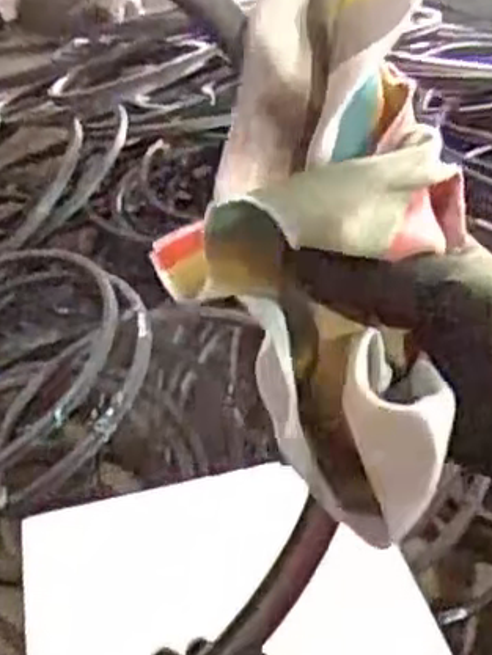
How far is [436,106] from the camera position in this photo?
137.4cm

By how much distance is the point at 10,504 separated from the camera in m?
1.08

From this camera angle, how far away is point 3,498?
1.07 metres

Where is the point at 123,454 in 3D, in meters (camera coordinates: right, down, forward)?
(-0.135, 0.140, 1.131)

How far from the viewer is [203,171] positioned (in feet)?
5.58

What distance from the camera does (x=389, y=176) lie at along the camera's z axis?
0.31 m

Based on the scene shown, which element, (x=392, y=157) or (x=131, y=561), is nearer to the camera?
(x=392, y=157)

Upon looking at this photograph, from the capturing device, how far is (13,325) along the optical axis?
4.774 ft

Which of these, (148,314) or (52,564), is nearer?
(52,564)

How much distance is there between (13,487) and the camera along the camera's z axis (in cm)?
108.0

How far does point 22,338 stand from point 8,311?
45 mm

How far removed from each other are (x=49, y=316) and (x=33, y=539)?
625mm

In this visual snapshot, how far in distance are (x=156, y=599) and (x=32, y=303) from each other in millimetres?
674

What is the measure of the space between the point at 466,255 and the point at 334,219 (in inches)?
2.70

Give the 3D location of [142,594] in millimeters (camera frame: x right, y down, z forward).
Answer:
(-86, 224, 869)

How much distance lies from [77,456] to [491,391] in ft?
2.67

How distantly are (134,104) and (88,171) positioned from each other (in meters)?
0.15

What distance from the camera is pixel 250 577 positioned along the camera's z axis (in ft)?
2.88

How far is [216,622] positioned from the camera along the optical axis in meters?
0.86

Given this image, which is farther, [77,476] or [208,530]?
[77,476]

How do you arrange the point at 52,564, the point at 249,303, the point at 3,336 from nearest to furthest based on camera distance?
the point at 249,303
the point at 52,564
the point at 3,336

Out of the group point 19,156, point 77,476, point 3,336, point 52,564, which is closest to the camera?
point 52,564

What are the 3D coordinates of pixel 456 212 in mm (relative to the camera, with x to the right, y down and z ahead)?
(75, -41, 343)
